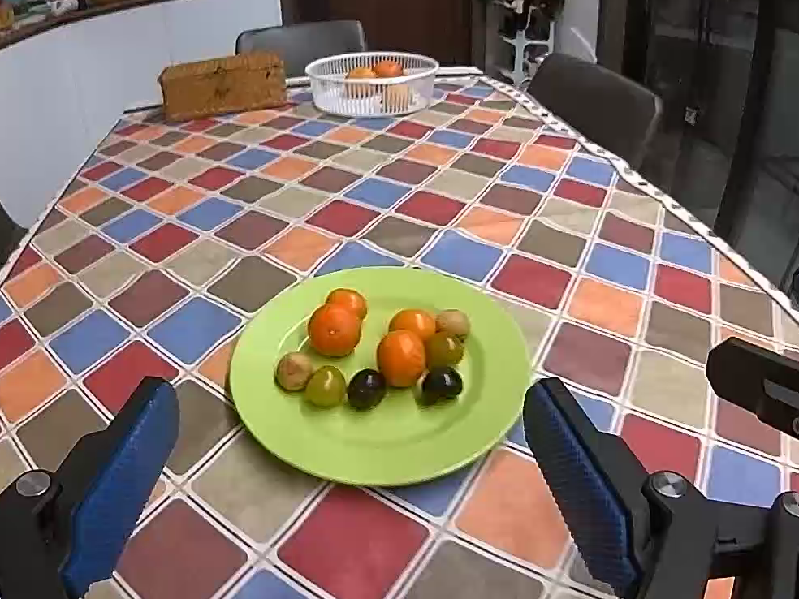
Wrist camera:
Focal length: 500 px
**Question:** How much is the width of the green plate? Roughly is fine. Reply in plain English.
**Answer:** Probably around 22 cm.

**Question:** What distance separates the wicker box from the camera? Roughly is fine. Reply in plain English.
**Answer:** Looks like 94 cm.

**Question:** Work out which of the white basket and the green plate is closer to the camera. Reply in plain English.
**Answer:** The green plate is closest.

